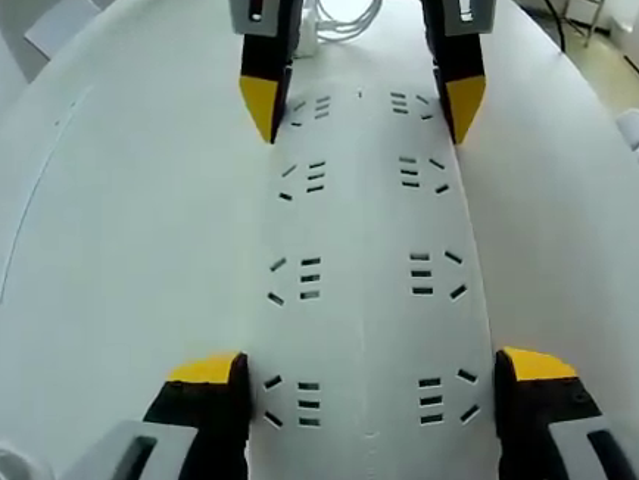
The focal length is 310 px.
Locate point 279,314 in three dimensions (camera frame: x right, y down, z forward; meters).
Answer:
(-0.015, 0.028, 0.113)

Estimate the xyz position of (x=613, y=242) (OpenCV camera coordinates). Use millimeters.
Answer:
(164, 6, 118)

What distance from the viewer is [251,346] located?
0.112m

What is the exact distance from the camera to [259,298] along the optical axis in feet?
0.394

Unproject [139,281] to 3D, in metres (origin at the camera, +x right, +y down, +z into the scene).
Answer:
(-0.108, 0.027, 0.162)

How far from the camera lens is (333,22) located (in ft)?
0.713

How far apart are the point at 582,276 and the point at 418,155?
107 millimetres

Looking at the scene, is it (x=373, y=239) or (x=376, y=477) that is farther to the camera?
(x=373, y=239)

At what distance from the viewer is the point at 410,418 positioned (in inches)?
3.35

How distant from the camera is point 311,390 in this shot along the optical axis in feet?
0.317

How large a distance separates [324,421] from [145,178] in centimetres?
19.5

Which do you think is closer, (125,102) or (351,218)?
(351,218)

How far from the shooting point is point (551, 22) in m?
1.419

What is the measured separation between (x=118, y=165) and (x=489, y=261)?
0.884 feet

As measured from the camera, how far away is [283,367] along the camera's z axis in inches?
4.08

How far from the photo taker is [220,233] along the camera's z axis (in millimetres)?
165

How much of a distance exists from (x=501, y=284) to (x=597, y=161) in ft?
0.403

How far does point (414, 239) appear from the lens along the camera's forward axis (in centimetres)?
11.2

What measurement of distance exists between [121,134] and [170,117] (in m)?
0.058

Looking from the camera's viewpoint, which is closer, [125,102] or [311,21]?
[311,21]

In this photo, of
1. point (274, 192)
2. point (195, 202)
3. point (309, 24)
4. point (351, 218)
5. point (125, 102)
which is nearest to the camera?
point (351, 218)

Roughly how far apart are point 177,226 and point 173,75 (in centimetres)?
18.9

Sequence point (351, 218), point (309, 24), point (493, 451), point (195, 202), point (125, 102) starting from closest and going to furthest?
point (493, 451) → point (351, 218) → point (195, 202) → point (309, 24) → point (125, 102)
